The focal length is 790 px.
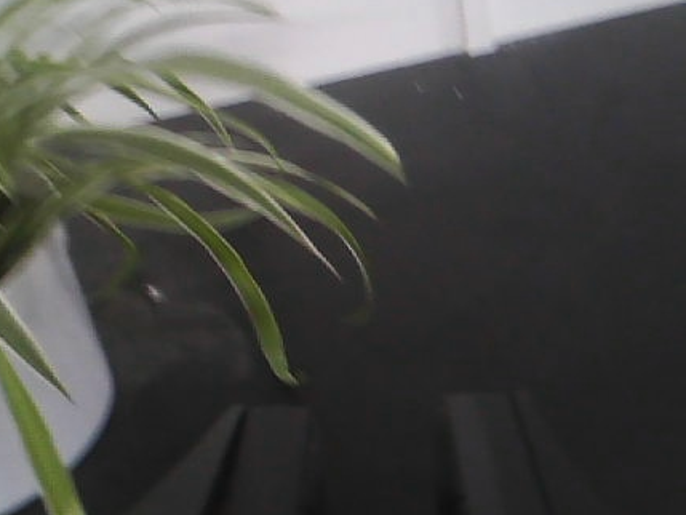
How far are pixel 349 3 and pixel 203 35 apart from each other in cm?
13.4

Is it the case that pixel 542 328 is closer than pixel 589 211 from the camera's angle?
Yes

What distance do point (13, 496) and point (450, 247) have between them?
0.294m

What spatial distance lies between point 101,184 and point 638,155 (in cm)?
37.7

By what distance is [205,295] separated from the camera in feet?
1.777

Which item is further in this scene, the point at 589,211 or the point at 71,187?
the point at 589,211

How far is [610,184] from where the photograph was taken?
1.778 feet

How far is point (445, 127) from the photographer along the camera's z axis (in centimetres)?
65.1

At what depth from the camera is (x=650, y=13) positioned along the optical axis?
2.409 ft

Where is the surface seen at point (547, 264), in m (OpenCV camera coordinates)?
(0.129, 0.005, 0.493)

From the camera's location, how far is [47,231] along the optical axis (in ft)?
1.246

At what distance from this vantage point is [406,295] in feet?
1.637

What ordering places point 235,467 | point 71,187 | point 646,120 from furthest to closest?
point 646,120
point 71,187
point 235,467

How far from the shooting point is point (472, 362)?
442mm

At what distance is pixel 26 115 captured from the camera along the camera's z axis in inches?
14.22

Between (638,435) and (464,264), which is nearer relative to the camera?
(638,435)

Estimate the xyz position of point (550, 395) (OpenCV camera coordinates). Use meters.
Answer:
(0.109, 0.073, 0.412)

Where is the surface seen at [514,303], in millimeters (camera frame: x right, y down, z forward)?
(103, 27, 471)

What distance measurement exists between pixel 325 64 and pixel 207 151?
409 millimetres

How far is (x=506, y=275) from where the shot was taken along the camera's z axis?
1.616 feet

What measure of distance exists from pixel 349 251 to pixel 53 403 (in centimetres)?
22.0

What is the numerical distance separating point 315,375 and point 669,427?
0.192m

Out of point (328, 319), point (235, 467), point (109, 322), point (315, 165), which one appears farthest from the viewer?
point (315, 165)
